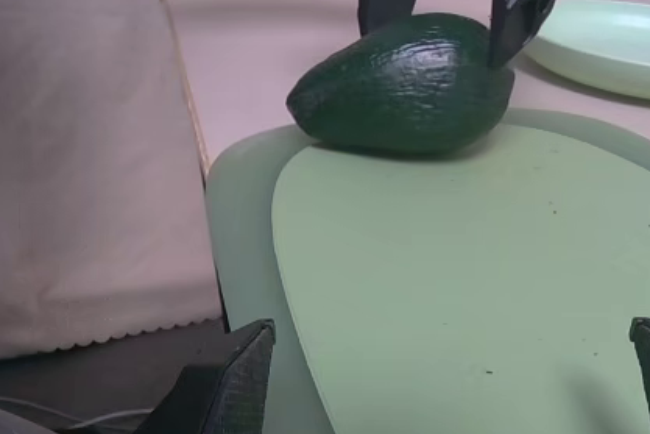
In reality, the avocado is 2.1 in wide.
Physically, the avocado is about 3.1 in in length.
